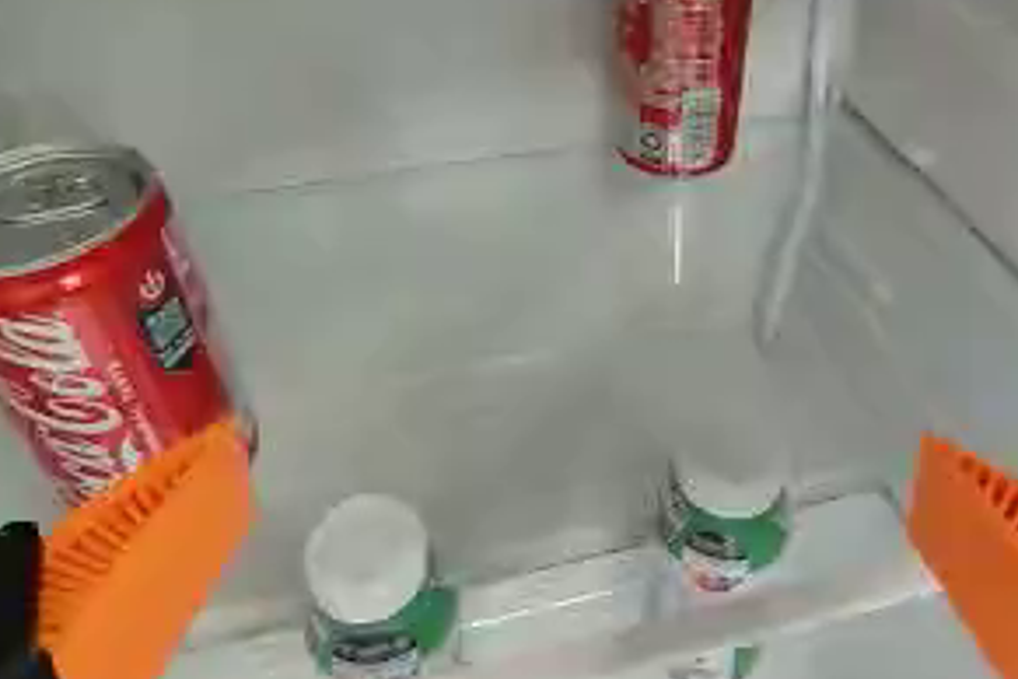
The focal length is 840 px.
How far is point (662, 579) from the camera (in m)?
0.332
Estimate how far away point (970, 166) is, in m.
0.351
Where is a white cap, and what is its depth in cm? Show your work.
Pixel: (365, 551)
Opposite edges: (367, 495), (367, 621)
Span in pixels = 621 - 495 = 126 px
Actual span: about 4.0 cm
Depth = focal length * actual span / span in pixels = 840 * 4.0 / 126 = 26.7 cm
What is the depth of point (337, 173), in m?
0.403
